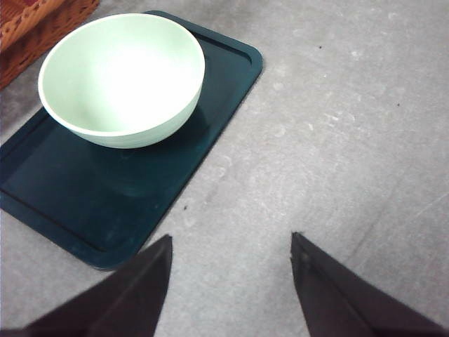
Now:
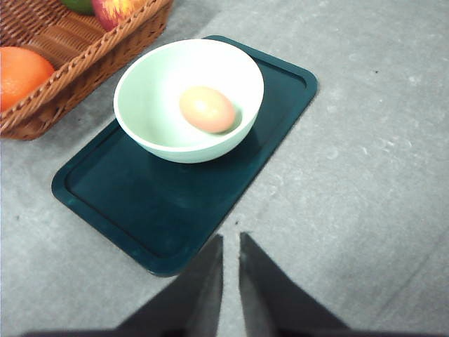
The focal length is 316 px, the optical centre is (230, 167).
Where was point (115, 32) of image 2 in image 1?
[37, 7]
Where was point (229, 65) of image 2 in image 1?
[167, 41]
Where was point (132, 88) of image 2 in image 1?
[59, 68]
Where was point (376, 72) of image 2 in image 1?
[320, 47]
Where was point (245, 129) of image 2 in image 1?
[189, 108]
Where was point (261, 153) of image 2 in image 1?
[208, 134]
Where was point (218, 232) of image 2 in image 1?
[166, 218]
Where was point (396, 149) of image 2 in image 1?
[340, 123]
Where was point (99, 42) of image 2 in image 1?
[18, 18]
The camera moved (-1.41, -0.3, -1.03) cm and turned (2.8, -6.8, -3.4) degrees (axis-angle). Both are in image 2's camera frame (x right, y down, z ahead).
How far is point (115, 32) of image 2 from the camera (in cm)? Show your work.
Match in image 1: (37, 7)
Lens distortion: small
With the camera's turn undone = (37, 7) rotated by (-2.8, 6.8, 3.4) degrees = (97, 26)
Disparity in x = 97 − 115 = -18 px
Pixels from centre = 97 − 230 = -133 px
Depth = (focal length × move right − pixels from centre × move ahead) / disparity = (316 × (-1.41) − (-133) × (-1.03)) / (-18) = (-445.56 − 136.99) / (-18) = -582.55 / (-18) = 32.4 cm
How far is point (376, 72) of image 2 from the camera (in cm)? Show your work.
Match in image 1: (320, 47)
Lens distortion: small
With the camera's turn undone = (320, 47) rotated by (-2.8, 6.8, 3.4) degrees = (367, 66)
Disparity in x = 367 − 376 = -9 px, too small to triangulate
Depth by eye ≈ 36.5 cm
